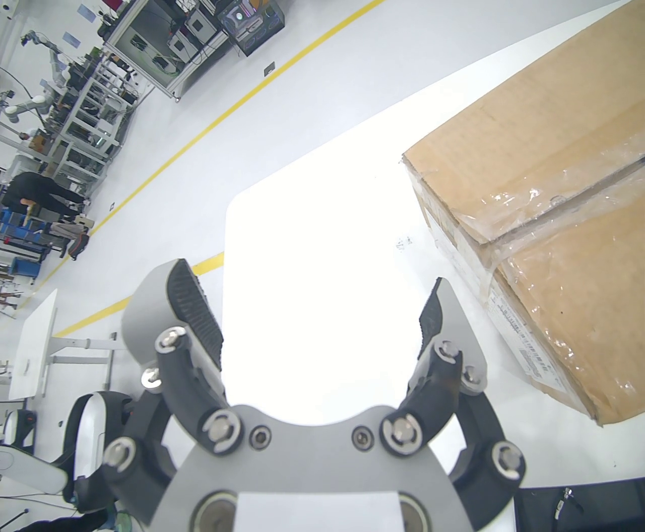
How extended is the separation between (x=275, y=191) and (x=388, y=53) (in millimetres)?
1386

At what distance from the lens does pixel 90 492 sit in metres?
1.123

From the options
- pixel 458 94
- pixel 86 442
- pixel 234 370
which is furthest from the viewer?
pixel 86 442

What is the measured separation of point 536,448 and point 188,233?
1.999m

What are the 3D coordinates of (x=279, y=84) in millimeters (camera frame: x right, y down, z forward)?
(-257, -1365, 1744)

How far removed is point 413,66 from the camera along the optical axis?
1196 millimetres

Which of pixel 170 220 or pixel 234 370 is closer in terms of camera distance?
pixel 234 370

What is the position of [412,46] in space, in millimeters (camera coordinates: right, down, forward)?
(538, -1208, 1234)

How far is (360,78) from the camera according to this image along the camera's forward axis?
53.34 inches

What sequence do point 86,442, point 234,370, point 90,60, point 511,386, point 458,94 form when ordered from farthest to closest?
point 90,60, point 86,442, point 234,370, point 458,94, point 511,386

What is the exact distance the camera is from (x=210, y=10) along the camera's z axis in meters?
2.033

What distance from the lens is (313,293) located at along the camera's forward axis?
1.410 feet

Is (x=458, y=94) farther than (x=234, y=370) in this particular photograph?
No

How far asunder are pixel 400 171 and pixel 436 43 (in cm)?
134.8

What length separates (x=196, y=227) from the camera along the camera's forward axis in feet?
5.751

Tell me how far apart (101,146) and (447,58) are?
4.433 m

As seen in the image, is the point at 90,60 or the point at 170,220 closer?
the point at 170,220

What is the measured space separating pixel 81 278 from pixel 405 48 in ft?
12.668

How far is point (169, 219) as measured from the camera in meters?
2.001

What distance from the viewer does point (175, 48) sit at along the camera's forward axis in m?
2.274

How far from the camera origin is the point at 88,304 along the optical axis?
7.936 ft

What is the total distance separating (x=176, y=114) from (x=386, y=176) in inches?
125.52

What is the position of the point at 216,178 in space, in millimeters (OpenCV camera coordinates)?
(-734, -681, 1804)
